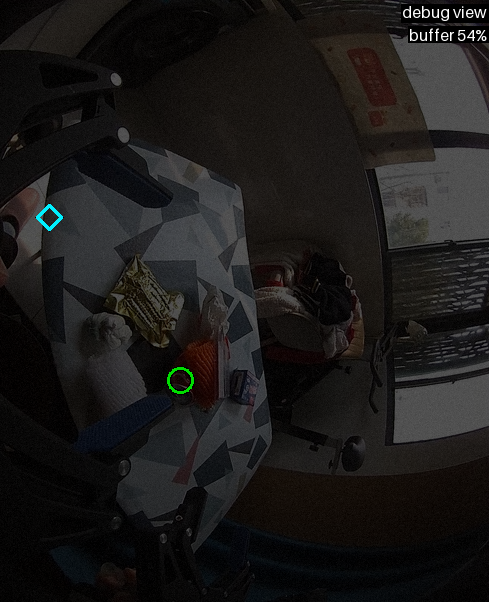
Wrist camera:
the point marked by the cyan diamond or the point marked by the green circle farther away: point marked by the green circle
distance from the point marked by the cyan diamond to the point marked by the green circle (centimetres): 32.9
